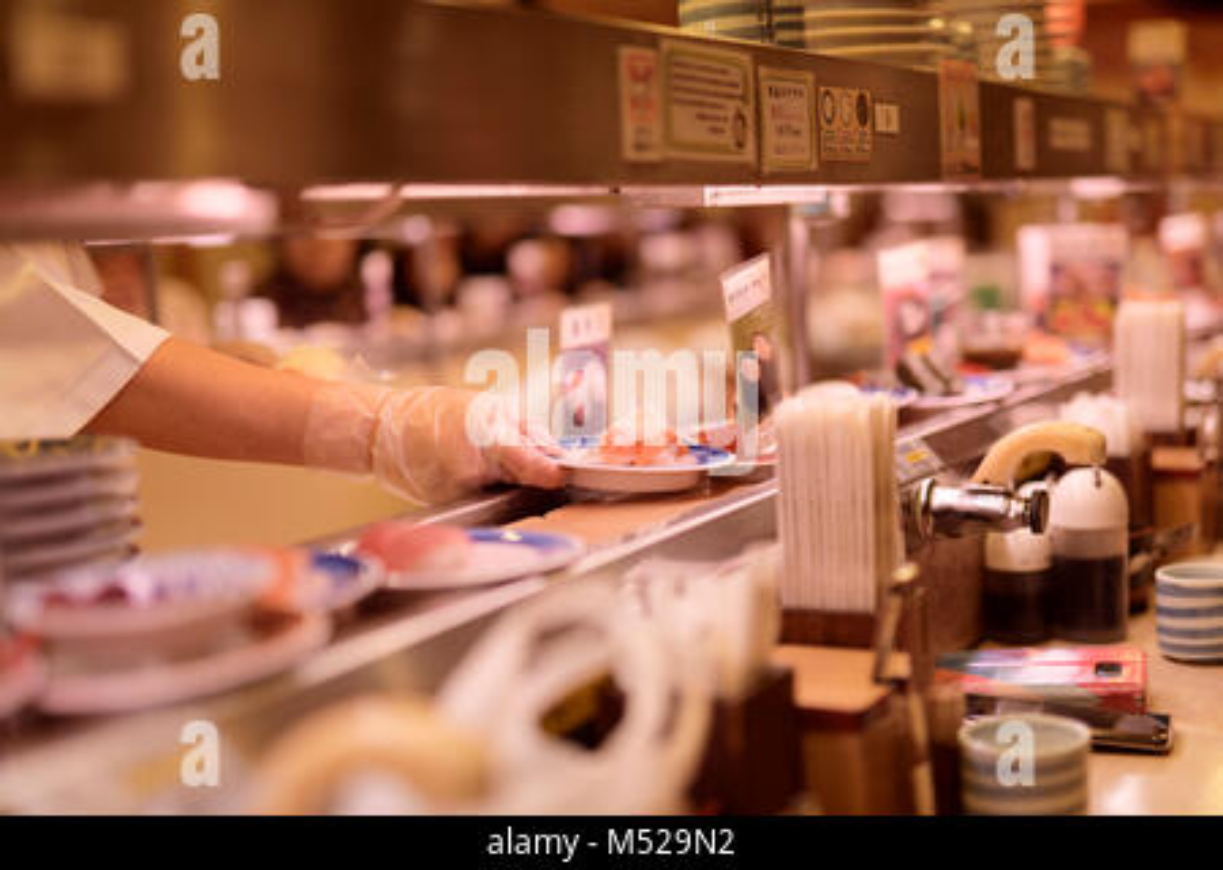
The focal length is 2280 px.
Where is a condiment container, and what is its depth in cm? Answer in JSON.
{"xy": [1088, 555], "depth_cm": 166.3}
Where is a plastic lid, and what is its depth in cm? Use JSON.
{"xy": [1088, 501], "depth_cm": 163.9}
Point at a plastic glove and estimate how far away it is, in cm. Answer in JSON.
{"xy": [425, 439], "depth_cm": 166.0}
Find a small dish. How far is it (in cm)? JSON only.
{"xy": [188, 672], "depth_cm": 110.7}
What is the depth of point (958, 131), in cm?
176.1
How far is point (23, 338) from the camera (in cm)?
170.6
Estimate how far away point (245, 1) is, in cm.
114.6
